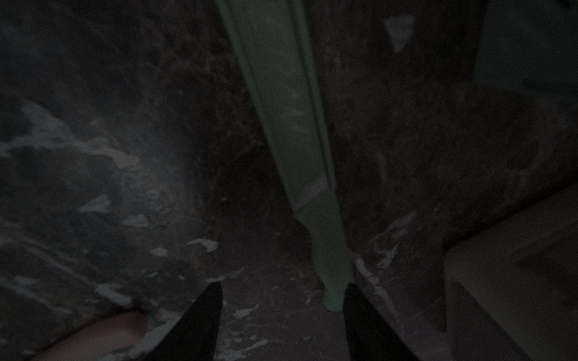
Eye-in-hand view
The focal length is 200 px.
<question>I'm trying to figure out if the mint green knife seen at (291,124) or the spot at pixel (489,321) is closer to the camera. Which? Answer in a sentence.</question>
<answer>From the camera's viewpoint, the closer of the mint green knife seen at (291,124) and the spot at pixel (489,321) is the mint green knife seen at (291,124).</answer>
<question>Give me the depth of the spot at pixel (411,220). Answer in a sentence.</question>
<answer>The camera sees the spot at pixel (411,220) at a depth of 11.1 cm.</answer>
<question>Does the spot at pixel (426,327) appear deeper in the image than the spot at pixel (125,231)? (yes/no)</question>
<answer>yes</answer>
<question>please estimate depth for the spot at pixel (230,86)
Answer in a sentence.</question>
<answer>The camera sees the spot at pixel (230,86) at a depth of 5.9 cm.</answer>
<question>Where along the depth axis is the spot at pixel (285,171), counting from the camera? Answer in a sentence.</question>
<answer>Looking through the camera, the spot at pixel (285,171) is about 7.6 cm away.</answer>
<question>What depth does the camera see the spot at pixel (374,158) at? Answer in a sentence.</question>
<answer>The depth at the spot at pixel (374,158) is 8.4 cm.</answer>
